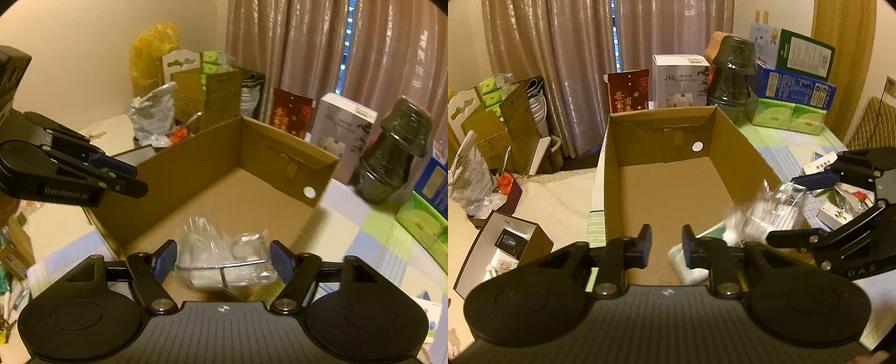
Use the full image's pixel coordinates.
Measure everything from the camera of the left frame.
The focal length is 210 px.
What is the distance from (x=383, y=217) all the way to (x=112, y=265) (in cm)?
53.1

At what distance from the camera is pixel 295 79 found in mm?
1302

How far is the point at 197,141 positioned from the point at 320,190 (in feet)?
0.792

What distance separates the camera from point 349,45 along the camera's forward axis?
2.931 ft

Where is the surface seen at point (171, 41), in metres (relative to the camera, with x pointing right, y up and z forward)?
(-0.350, 1.033, 1.115)

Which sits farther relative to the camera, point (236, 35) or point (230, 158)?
point (236, 35)

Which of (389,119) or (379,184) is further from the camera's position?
(379,184)

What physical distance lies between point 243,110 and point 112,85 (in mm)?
988

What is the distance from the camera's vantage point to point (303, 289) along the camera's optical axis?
65 mm

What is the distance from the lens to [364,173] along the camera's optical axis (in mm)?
394

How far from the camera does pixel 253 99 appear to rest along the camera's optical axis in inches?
54.92

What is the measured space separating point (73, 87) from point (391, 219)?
1743 mm

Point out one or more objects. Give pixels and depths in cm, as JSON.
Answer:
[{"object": "carton", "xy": [196, 168], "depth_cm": 37.0}]

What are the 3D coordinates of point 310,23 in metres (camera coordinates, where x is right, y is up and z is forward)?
(0.588, 1.150, 0.967)

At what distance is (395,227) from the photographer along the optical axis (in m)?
0.365

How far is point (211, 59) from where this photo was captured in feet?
3.800

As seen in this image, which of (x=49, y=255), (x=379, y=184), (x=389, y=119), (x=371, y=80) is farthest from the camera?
(x=371, y=80)

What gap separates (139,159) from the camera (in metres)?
0.859
